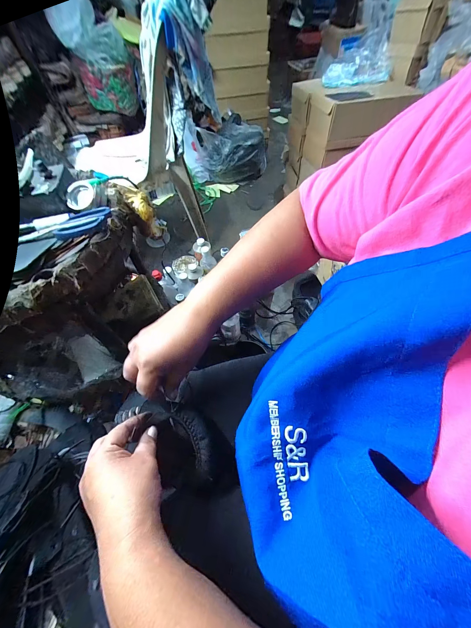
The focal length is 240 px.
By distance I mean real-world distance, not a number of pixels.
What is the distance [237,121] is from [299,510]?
163.7 centimetres

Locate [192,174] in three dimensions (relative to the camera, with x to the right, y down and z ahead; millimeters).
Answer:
(-263, -849, 1429)

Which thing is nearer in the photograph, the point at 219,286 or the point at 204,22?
the point at 219,286

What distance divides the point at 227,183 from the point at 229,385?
4.530 ft

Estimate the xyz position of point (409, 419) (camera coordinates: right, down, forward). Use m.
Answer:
(0.107, 0.065, 0.145)

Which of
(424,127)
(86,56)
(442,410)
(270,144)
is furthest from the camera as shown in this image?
(270,144)

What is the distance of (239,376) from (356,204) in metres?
0.267

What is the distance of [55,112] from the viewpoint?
1169 mm

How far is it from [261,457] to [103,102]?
1805 millimetres

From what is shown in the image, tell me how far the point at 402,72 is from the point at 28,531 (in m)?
1.701

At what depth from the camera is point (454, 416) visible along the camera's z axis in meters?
0.131

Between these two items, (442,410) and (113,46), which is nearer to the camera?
(442,410)

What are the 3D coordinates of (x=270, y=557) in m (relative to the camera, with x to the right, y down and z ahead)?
(0.023, 0.161, 0.156)

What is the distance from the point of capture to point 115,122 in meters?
1.305

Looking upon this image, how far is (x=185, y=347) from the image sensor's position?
26.5cm

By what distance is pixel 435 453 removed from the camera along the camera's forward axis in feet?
0.433

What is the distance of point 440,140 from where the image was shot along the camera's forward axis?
5.75 inches

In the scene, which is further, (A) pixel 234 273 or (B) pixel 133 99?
(B) pixel 133 99

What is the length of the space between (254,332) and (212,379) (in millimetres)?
529

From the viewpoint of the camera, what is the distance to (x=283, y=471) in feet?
0.578

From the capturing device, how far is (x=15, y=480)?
54.6cm

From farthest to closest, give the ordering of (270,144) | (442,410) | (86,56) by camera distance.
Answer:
(270,144), (86,56), (442,410)

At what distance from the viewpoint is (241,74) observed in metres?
1.298
